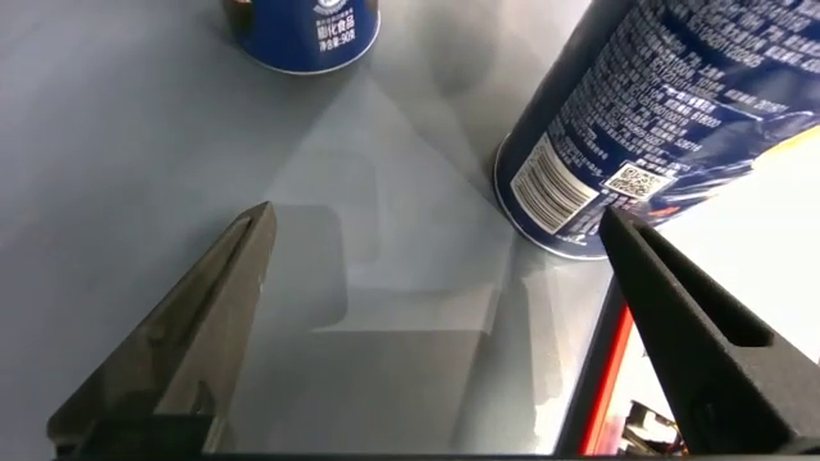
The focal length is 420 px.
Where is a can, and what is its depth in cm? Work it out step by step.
Pixel: (303, 36)
Edge pixels: (236, 37), (374, 37)
Size in the image = 374 - 236 = 138 px
Physical size: about 5.8 cm
Distance from the camera = focal length * physical size / size in the image = 420 * 5.8 / 138 = 17.7 cm
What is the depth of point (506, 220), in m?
0.16
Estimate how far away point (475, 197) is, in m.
0.17
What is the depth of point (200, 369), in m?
0.08
